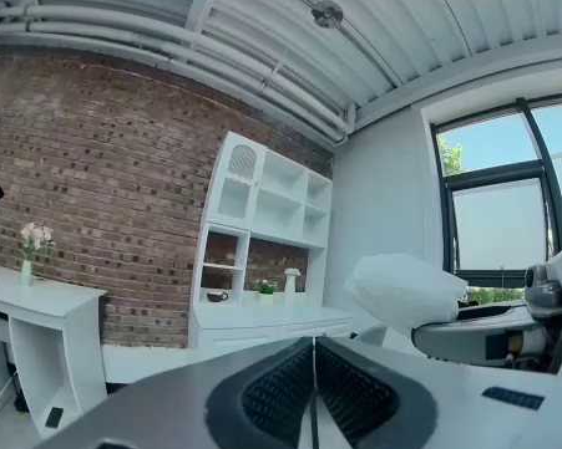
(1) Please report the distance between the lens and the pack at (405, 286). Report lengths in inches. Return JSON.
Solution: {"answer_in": 5.0}
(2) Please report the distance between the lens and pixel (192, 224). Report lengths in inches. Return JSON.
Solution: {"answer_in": 53.1}
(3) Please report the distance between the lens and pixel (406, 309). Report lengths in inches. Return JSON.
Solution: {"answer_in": 4.9}
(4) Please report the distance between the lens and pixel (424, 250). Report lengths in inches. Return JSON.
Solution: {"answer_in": 43.2}
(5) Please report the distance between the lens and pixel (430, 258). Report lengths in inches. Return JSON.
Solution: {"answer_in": 41.2}
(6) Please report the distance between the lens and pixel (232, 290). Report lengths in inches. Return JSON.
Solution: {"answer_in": 51.0}
